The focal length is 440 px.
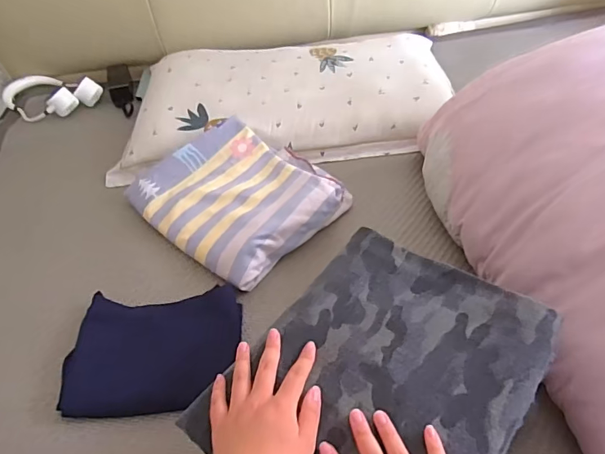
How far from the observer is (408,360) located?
1.409 ft

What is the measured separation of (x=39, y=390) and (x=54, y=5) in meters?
1.32

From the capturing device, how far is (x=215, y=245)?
711mm

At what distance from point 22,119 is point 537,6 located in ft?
4.71

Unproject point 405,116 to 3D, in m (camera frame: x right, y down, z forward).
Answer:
(0.209, -0.224, 0.897)

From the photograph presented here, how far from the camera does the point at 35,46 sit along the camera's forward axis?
56.81 inches

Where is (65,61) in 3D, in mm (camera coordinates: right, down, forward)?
(-837, -586, 1568)

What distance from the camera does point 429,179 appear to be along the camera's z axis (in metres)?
0.73

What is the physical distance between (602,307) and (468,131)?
0.31m

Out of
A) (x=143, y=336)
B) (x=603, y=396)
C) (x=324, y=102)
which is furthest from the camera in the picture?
(x=324, y=102)

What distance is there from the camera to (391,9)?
3.986ft

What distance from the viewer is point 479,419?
15.02 inches

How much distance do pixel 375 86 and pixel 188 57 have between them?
0.47 metres

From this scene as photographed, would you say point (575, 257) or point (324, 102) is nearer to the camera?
point (575, 257)

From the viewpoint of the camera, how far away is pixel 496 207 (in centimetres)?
59.5

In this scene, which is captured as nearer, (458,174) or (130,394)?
(130,394)

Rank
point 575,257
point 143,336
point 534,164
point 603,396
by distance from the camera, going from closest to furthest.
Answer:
point 603,396
point 575,257
point 534,164
point 143,336

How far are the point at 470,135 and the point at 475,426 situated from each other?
1.388ft

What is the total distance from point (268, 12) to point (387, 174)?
68.6cm

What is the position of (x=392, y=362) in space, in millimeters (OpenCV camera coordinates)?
(88, 132, 431)

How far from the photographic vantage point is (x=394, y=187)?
2.723 feet

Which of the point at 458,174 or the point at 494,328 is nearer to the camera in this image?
the point at 494,328

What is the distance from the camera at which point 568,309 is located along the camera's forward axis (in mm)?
476
